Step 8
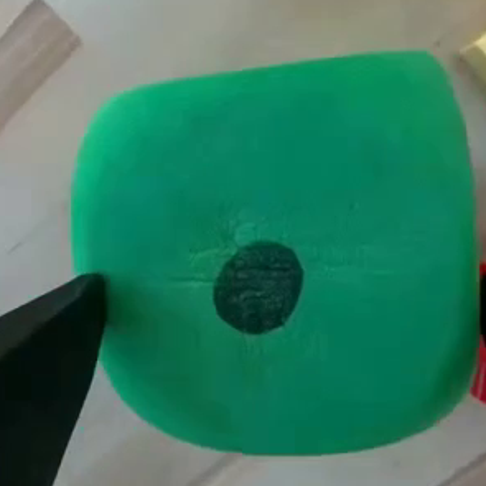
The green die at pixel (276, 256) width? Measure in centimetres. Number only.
7.1
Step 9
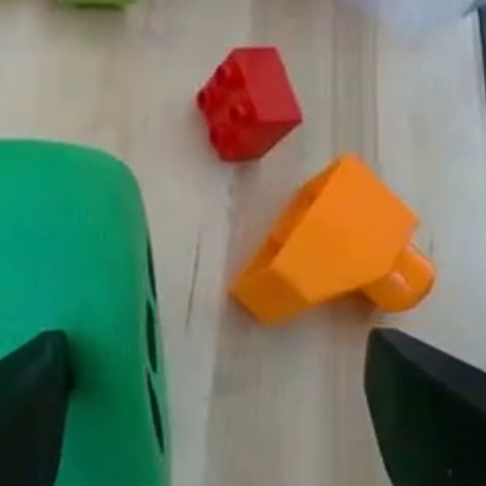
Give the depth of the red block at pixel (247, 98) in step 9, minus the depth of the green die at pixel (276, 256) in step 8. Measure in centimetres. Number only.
13.7
